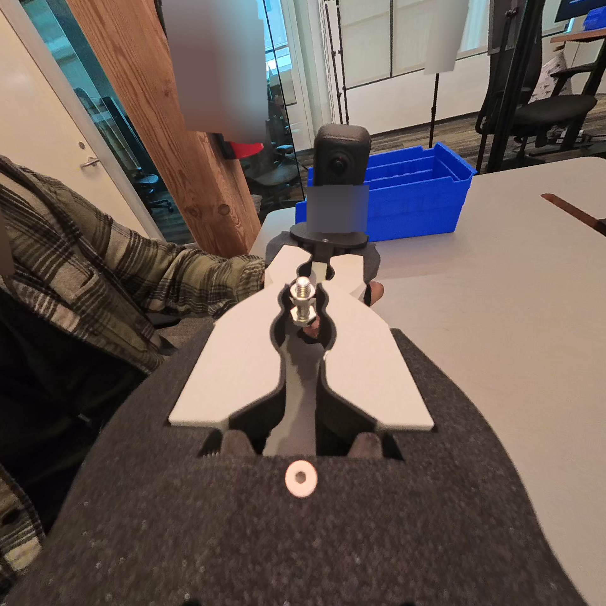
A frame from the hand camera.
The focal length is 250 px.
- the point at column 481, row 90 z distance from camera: 387.8 centimeters
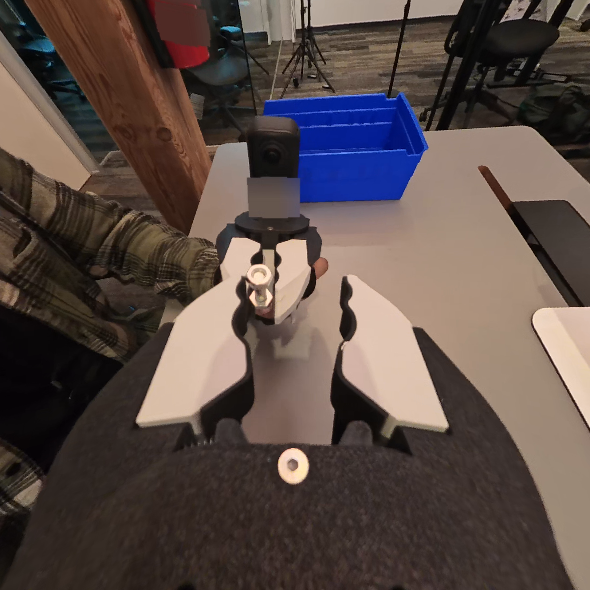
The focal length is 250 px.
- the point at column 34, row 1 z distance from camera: 45.0 centimeters
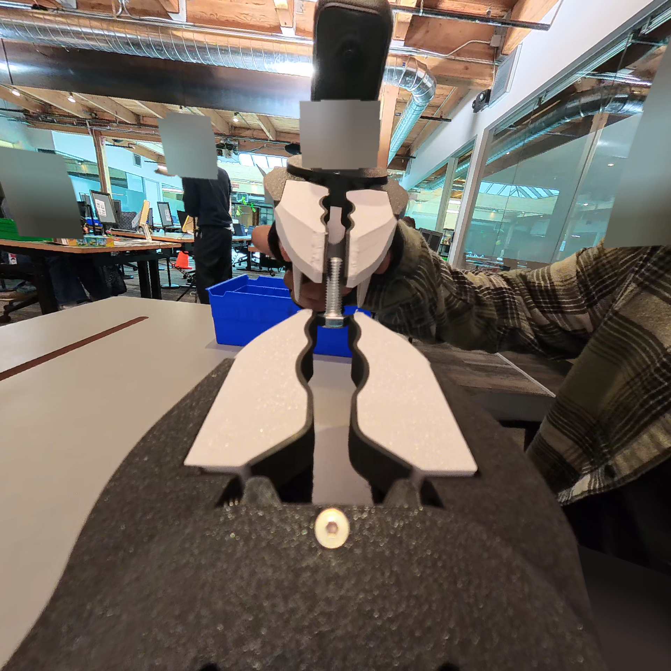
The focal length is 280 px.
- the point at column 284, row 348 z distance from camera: 10.0 centimeters
